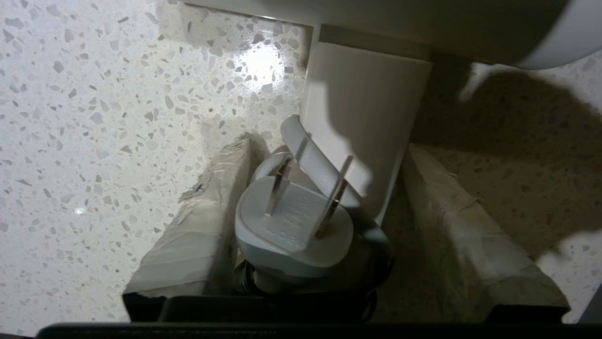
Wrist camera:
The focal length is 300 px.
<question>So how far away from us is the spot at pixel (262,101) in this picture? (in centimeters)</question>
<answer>12.5cm</answer>
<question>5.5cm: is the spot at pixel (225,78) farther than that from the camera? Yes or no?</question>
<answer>Yes</answer>
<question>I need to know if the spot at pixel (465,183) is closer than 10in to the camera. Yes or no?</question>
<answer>Yes</answer>
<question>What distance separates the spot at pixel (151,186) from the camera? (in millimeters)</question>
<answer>139mm</answer>
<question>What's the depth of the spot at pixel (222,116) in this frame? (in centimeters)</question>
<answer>12.8cm</answer>
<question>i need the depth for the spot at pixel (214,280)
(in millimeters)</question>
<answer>72mm</answer>
